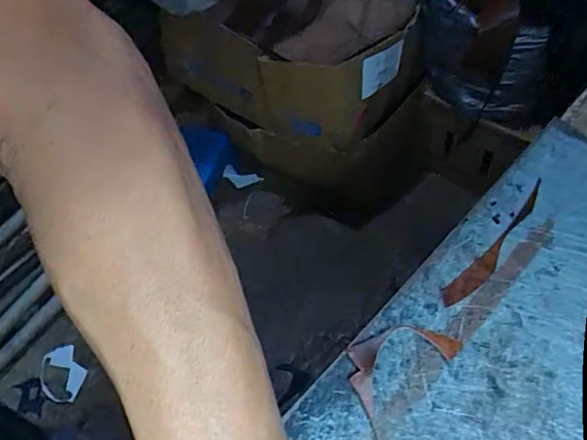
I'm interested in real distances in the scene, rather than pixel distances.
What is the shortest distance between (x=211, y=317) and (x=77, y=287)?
0.157 feet

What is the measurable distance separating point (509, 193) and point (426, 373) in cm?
17.7

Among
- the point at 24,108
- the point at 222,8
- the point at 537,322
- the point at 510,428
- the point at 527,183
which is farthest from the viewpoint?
the point at 222,8

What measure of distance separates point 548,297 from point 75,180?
1.159ft

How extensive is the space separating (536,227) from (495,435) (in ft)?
0.559

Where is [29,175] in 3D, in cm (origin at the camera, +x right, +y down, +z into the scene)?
(-9.1, -1.5, 17.9)

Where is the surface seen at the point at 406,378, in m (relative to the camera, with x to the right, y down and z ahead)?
(0.080, 0.112, 0.367)

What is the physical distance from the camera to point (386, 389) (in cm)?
36.2

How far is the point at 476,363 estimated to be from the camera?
370mm

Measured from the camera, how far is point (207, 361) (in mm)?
186

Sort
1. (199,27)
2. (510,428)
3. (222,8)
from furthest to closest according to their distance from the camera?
(222,8) → (199,27) → (510,428)

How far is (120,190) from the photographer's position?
0.180 meters

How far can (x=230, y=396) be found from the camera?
0.622ft

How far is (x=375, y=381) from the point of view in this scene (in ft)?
1.195

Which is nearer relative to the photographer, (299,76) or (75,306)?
(75,306)

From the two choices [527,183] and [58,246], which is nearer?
[58,246]

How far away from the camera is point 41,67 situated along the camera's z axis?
17.1cm

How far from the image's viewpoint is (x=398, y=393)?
0.361 metres

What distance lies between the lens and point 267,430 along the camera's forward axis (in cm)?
19.7

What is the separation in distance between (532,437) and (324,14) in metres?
1.226

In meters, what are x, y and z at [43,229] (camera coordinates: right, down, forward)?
(-0.089, 0.003, 0.184)
